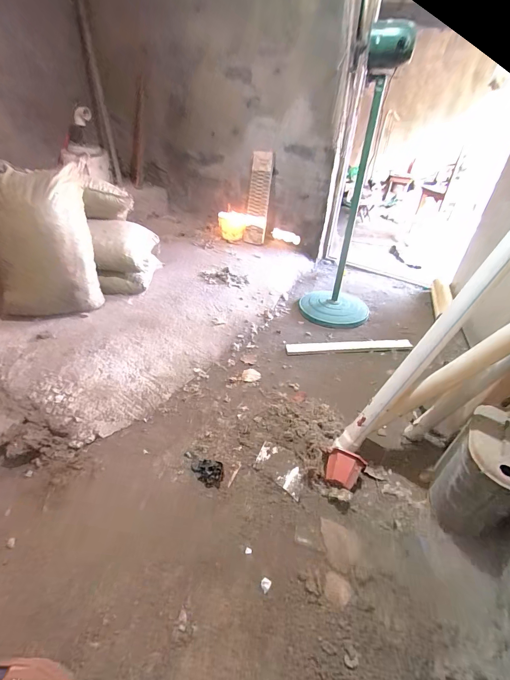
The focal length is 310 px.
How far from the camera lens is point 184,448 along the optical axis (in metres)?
1.053

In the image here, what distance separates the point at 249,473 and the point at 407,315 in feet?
4.251

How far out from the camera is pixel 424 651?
678mm

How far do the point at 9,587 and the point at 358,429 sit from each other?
3.251 ft

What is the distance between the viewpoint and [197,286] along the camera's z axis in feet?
5.833

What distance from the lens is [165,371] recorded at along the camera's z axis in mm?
1306

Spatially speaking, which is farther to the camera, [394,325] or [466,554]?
[394,325]

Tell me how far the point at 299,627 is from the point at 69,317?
142.1 cm

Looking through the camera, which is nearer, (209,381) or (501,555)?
(501,555)

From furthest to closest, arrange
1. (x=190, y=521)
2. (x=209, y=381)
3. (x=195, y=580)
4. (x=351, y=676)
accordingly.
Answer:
(x=209, y=381) → (x=190, y=521) → (x=195, y=580) → (x=351, y=676)

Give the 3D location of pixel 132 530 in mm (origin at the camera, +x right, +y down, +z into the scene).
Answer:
(-339, 527, 860)

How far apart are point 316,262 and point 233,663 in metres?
1.990

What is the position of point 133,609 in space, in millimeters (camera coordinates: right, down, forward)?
(-279, 621, 715)

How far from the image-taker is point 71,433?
106.0 cm

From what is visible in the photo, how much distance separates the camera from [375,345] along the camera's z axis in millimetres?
1485

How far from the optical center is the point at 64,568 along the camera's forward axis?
0.784m

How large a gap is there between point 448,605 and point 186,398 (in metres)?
0.974

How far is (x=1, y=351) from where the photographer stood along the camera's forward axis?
122.1cm

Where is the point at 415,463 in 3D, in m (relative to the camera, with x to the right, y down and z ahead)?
(0.536, 0.412, 1.035)

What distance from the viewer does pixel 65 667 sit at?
63.0 centimetres

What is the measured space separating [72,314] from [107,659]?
1239 millimetres

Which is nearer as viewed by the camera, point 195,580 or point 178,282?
point 195,580

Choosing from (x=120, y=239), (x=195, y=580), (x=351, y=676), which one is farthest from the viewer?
(x=120, y=239)
